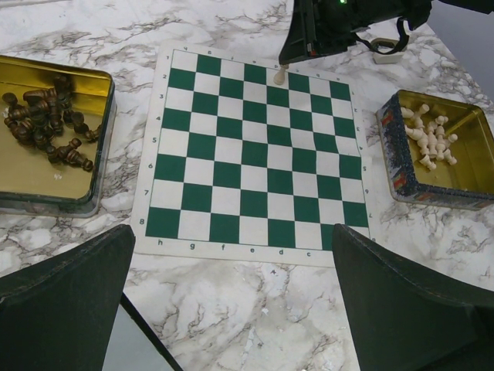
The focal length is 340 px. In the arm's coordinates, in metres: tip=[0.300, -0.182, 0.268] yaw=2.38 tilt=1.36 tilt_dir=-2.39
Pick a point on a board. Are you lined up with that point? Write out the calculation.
Board: pixel (252, 170)
Spot straight below the gripper: (183, 310)
Offset right in the picture ≈ 0.078 m
Offset up in the picture ≈ 0.182 m
Picture right, in the arm's axes = (cos(yaw), sin(yaw)) = (cos(2.38), sin(2.38)) = (-0.724, 0.690)
Picture up, in the arm's axes = (-sin(yaw), cos(yaw)) = (-0.690, -0.724)
Move = offset right × picture right + offset up × picture up = 0.078 × (-0.724, 0.690) + 0.182 × (-0.690, -0.724) = (-0.182, -0.078) m
New position = tip + move = (0.300, -0.182) + (-0.182, -0.078) = (0.118, -0.260) m
Distance to move = √((-0.182)² + (-0.078)²) = 0.198 m
Lined up (within 0.02 m)? 0.198 ≥ 0.02, so no
